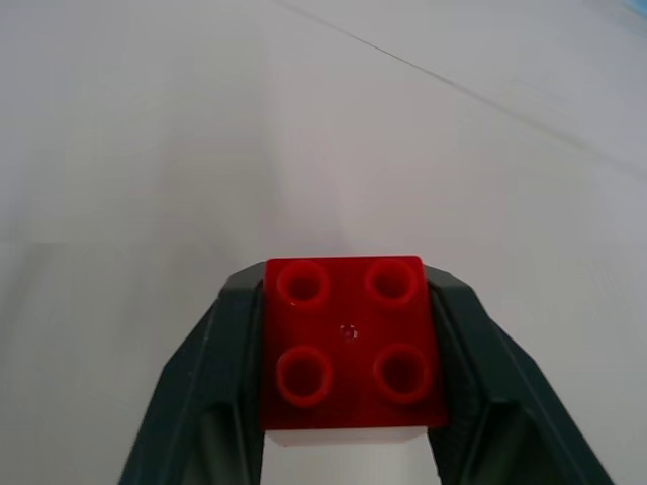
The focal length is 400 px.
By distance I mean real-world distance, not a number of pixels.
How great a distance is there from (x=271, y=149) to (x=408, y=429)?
0.154 meters

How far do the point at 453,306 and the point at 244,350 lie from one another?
3.6 centimetres

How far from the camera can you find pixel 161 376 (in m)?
0.060

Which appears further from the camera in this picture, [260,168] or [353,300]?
[260,168]

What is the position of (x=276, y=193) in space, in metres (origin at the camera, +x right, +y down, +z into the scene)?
(-0.018, -0.021, 0.180)

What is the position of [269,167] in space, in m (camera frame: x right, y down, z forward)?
(-0.022, -0.035, 0.189)

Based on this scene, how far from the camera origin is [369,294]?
0.074 meters

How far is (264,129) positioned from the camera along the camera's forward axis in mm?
203

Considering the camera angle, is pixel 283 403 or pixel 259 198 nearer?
pixel 283 403

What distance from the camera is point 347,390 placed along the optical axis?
68 millimetres

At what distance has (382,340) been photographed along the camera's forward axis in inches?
2.78

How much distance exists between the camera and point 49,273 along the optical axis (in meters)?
0.145

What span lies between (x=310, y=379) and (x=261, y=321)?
0.013 meters

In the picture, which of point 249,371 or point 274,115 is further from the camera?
point 274,115

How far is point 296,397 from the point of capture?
66 millimetres

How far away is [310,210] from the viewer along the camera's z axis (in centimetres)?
17.6

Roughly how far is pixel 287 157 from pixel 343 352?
0.139m

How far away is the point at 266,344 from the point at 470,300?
0.037 m

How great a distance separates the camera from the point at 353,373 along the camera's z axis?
0.225 ft

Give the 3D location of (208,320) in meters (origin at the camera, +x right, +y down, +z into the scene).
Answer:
(-0.019, 0.014, 0.069)
